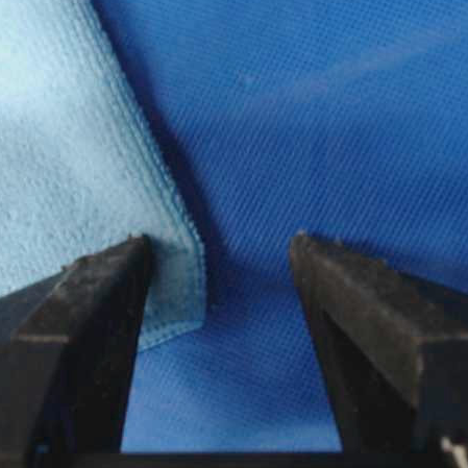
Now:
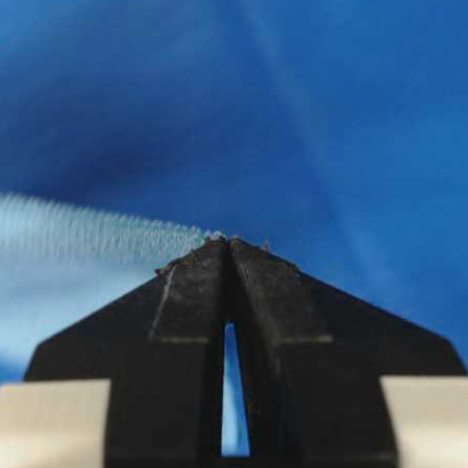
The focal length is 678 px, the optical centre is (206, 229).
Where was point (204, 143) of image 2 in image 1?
out of view
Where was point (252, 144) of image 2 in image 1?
out of view
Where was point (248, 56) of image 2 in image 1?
out of view
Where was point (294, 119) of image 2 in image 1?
out of view
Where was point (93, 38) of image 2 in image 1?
out of view
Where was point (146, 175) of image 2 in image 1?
out of view
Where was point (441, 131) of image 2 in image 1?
out of view
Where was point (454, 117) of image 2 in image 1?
out of view
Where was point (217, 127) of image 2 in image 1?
out of view
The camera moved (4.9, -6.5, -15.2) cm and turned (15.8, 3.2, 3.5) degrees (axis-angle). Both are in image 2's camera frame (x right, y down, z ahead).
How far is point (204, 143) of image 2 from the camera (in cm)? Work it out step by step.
In image 1: out of view, so can't triangulate
Estimated depth ≈ 34.8 cm
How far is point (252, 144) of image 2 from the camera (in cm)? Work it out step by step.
In image 1: out of view, so can't triangulate
Estimated depth ≈ 34.5 cm
